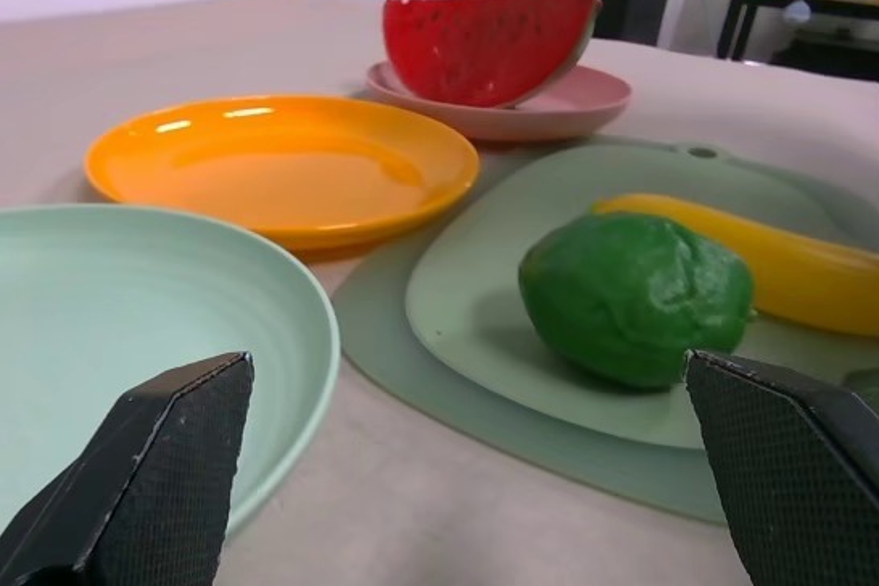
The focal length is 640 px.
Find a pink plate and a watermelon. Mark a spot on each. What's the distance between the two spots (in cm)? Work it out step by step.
Pink plate: pixel (538, 123), depth ≈ 38.4 cm
Watermelon: pixel (488, 49), depth ≈ 42.9 cm
Difference in the image plane ≈ 6.9 cm
Depth difference = 42.9 - 38.4 = 4.5 cm
Total distance = sqrt(difference in the image plane^2 + depth difference^2) = sqrt(6.9^2 + 4.5^2) = 8.2 cm
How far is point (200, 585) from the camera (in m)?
0.079
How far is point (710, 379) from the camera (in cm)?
9.6
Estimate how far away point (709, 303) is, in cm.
17.5
